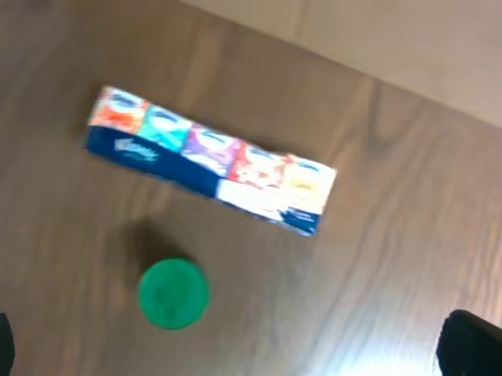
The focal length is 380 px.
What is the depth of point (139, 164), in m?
0.402
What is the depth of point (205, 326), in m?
0.429
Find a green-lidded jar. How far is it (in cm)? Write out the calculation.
Position in the image: (174, 290)
Edges: (174, 257), (174, 330)
Size in pixels = 330 − 257 = 73 px
True size ≈ 6.6 cm
Distance from the camera = focal length × true size ÷ size in pixels = 380 × 6.6 ÷ 73 = 34.4 cm
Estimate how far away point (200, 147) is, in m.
0.397
